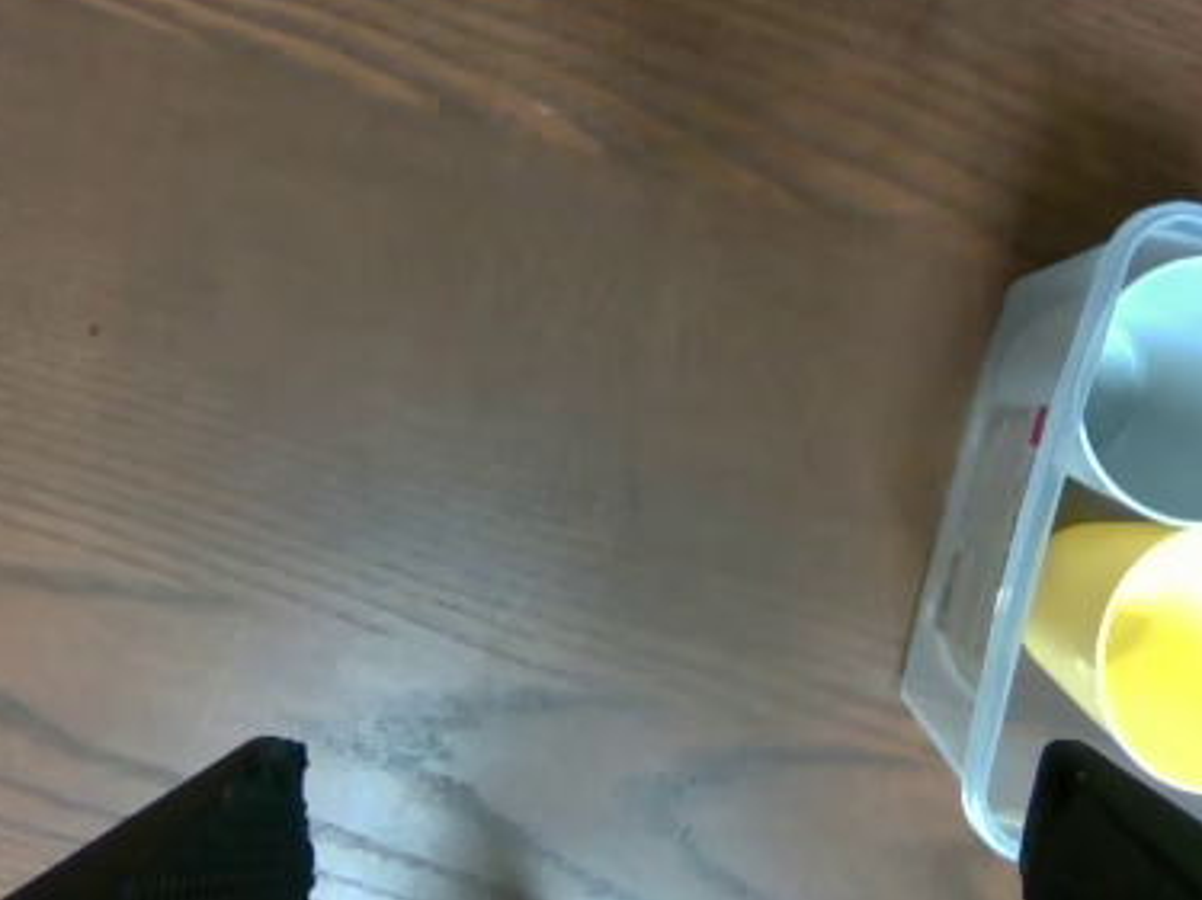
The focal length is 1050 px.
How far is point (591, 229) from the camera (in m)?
0.361
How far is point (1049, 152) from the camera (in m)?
0.372
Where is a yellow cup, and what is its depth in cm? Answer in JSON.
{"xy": [1190, 635], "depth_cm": 32.3}
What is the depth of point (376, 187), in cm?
35.5
